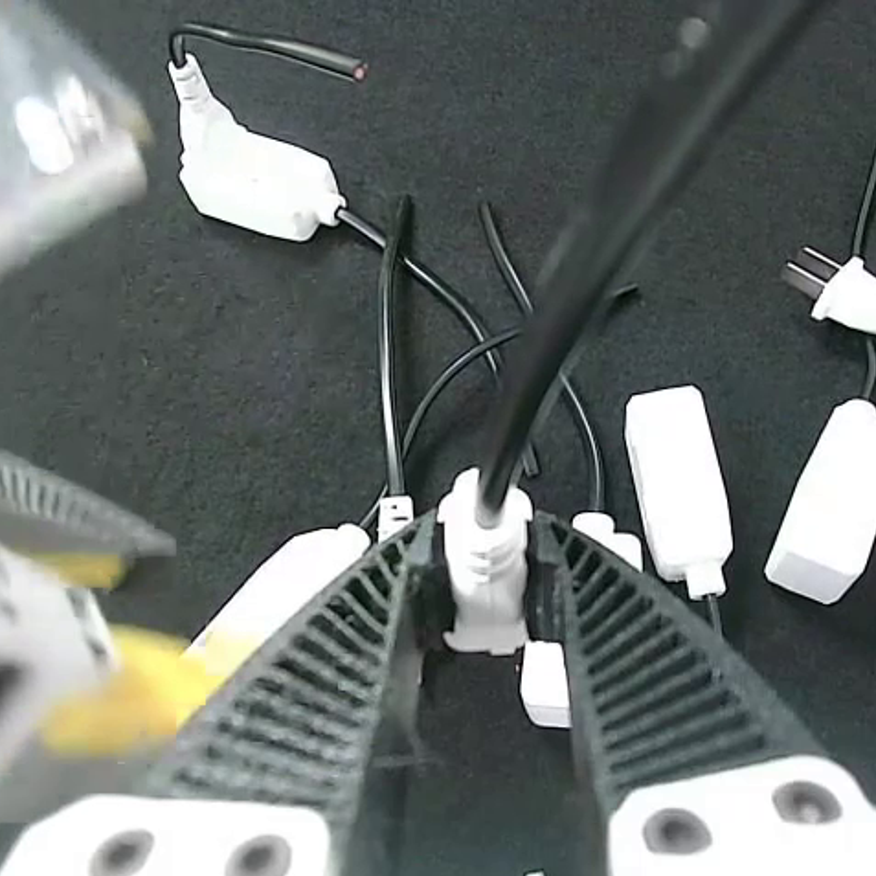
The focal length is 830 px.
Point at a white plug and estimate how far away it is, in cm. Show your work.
Pixel: (254, 182)
Edges: (201, 210), (259, 135)
Size in pixels = √((259 - 201)² + (210 - 135)²) = 95 px
Actual size ≈ 3.6 cm
Distance from the camera = focal length · actual size / size in pixels = 830 · 3.6 / 95 = 31.5 cm
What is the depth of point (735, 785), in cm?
8.1
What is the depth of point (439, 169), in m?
0.314
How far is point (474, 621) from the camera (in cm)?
13.3
